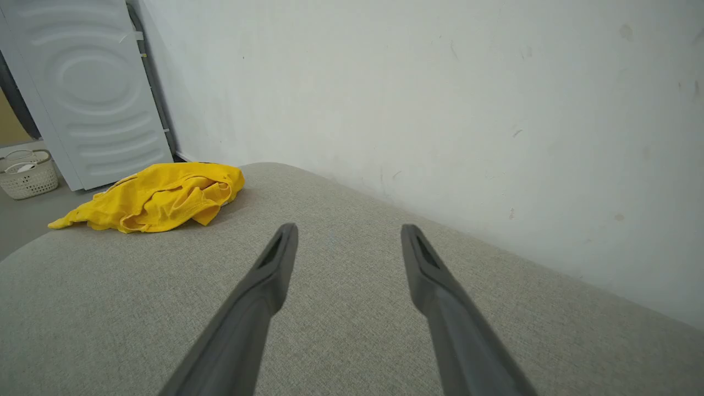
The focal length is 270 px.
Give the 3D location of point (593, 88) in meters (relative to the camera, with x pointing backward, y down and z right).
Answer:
(-0.307, -0.128, 0.287)

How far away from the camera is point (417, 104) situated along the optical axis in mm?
471

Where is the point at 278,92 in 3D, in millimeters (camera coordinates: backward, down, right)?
(-729, -282, -190)

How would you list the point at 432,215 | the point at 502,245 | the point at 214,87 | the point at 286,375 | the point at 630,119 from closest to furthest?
the point at 286,375 → the point at 630,119 → the point at 502,245 → the point at 432,215 → the point at 214,87

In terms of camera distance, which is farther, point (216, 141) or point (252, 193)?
point (216, 141)

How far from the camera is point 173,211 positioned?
0.346 metres

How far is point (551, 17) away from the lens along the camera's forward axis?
310mm

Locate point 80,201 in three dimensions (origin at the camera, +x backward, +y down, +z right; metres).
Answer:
(-1.203, 0.020, -1.234)

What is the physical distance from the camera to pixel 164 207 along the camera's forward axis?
354 mm

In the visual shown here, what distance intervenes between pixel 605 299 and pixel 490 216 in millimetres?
198

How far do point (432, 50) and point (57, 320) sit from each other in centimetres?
56.3

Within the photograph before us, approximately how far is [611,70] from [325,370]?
42.2 cm

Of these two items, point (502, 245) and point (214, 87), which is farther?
point (214, 87)

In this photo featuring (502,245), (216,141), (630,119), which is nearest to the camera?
(630,119)

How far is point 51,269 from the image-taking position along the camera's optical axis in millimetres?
309

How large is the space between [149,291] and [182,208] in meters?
0.114

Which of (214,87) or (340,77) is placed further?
(214,87)

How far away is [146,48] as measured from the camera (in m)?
1.325

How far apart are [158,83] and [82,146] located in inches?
18.32

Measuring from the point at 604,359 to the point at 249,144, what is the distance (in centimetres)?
97.6

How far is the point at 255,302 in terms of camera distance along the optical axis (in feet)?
0.246

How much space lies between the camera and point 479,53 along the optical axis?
37.8 centimetres

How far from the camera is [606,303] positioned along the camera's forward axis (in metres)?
0.265
